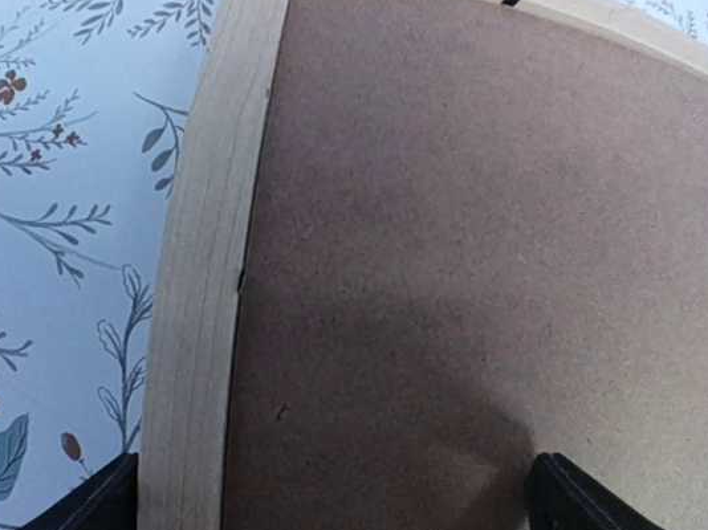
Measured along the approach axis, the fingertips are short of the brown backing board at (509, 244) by 4.4cm.
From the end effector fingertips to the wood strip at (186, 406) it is 3.9cm.
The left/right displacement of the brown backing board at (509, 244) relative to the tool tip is 4.5cm right.
